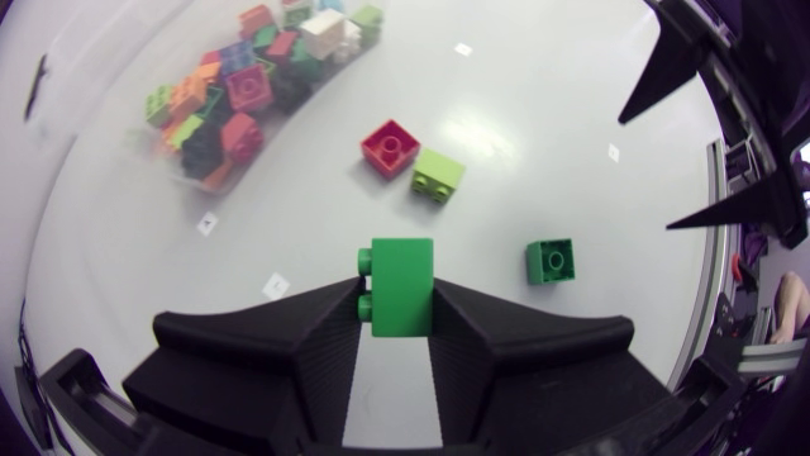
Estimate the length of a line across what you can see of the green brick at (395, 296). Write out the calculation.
Real size ≈ 3.5 cm
Endpoints: (395, 238), (395, 337)
Apparent size = 337 - 238 = 99 px
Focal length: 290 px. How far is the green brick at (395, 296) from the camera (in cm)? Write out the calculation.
Distance = focal length * real size / apparent size = 290 * 3.5 / 99 = 10.3 cm
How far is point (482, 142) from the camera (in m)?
0.231
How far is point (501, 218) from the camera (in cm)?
21.2
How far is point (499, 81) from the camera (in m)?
0.252
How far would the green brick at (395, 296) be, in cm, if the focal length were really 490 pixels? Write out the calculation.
Distance = focal length * real size / apparent size = 490 * 3.5 / 99 = 17.3 cm
